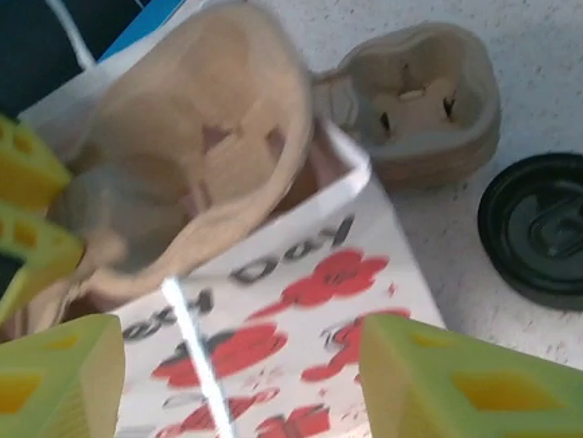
1. Scanning the photo from right to left, which object comes up first: the carrier or the loose black lid?
the loose black lid
2. If the carrier and the loose black lid swapped places, which way would the carrier have to move across the image, right or left?
right
3. With scissors working down from the picture's top, which of the loose black lid or the carrier do they reach first?
the carrier
